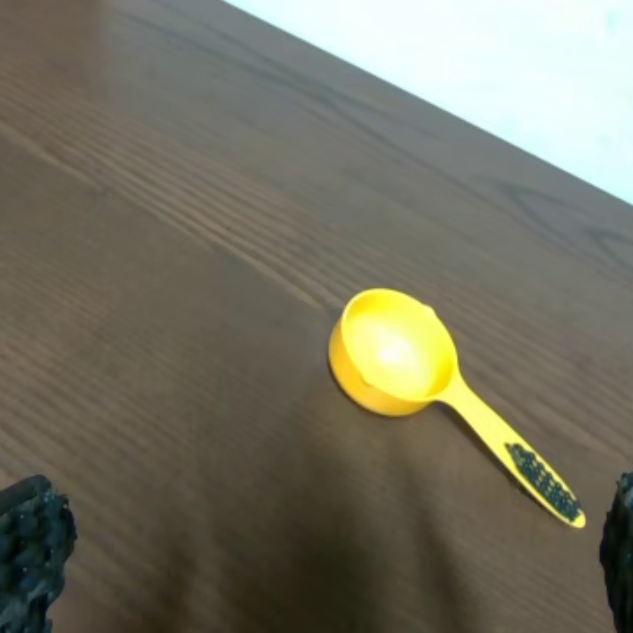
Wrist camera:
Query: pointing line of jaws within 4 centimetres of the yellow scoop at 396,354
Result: No.
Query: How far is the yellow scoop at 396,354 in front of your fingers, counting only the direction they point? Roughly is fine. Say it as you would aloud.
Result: Nineteen centimetres.
